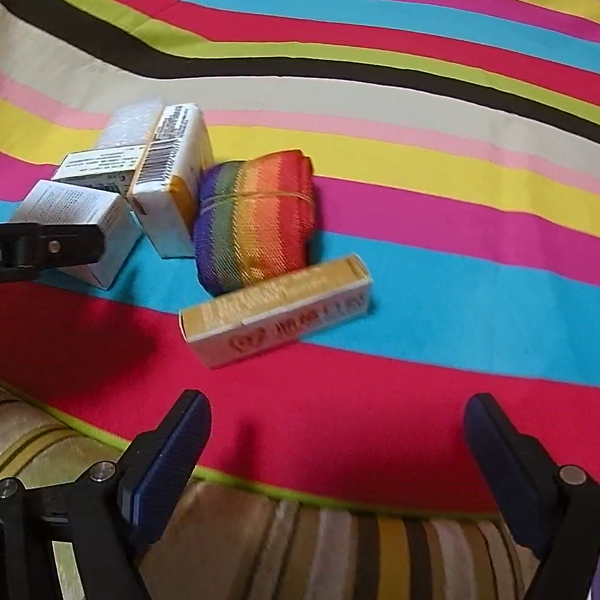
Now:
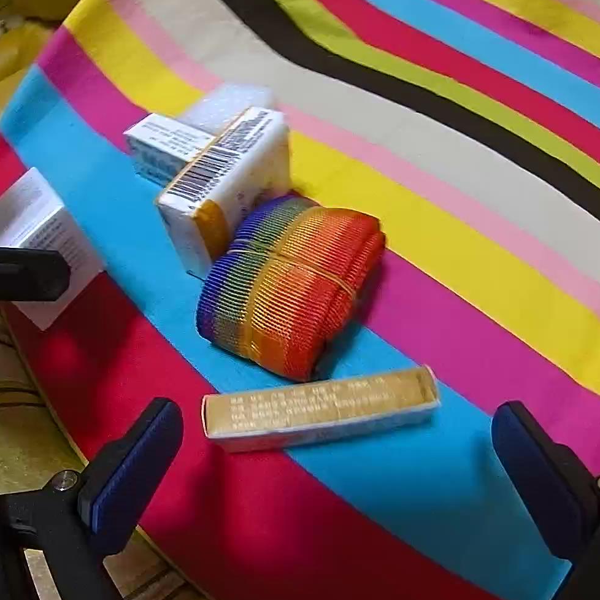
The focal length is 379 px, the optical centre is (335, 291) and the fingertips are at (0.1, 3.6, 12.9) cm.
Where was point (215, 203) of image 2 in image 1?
[178, 176]
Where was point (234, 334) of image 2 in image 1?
[235, 270]
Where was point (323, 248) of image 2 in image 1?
[273, 178]
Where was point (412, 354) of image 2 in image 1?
[370, 235]
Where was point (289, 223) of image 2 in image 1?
[237, 173]
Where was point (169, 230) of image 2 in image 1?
[143, 220]
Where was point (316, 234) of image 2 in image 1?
[262, 172]
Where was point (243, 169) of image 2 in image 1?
[187, 147]
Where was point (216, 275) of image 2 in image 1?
[202, 231]
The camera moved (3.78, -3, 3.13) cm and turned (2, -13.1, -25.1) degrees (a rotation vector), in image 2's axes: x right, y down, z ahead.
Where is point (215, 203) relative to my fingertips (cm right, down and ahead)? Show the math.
In image 1: (178, 176)
Lens distortion: significant, but it mostly cancels in the depth
Without the rotation = (178, 176) rotated by (-2, 13.1, 25.1) degrees = (326, 161)
Disparity in x = 326 − 215 = 111 px
Pixels from centre = 326 − 335 = -9 px
Depth = (focal length × move right − pixels from centre × move ahead) ÷ disparity = (379 × 3.78 − (-9) × 3.13) ÷ 111 = (1432.62 − (-28.17)) ÷ 111 = 1460.79 ÷ 111 = 13.2 cm
Right of the camera ≈ -4.5 cm
Down from the camera ≈ -3.3 cm
Offset = (right, down, depth) − fingertips = (-4.5, -3.3, 13.2) − (0.1, 3.6, 12.9) = (-4.6, -6.9, 0.3) cm
Between the fingers? no
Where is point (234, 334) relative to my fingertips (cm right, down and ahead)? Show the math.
In image 1: (235, 270)
Lens distortion: small
Without the rotation = (235, 270) rotated by (-2, 13.1, 25.1) degrees = (336, 263)
Disparity in x = 336 − 234 = 102 px
Pixels from centre = 336 − 335 = 1 px
Depth = (focal length × move right − pixels from centre × move ahead) ÷ disparity = (379 × 3.78 − 1 × 3.13) ÷ 102 = (1432.62 − 3.13) ÷ 102 = 1429.49 ÷ 102 = 14.0 cm
Right of the camera ≈ -3.9 cm
Down from the camera ≈ 1.6 cm
Offset = (right, down, depth) − fingertips = (-3.9, 1.6, 14.0) − (0.1, 3.6, 12.9) = (-4.0, -2.0, 1.1) cm
Between the fingers? no
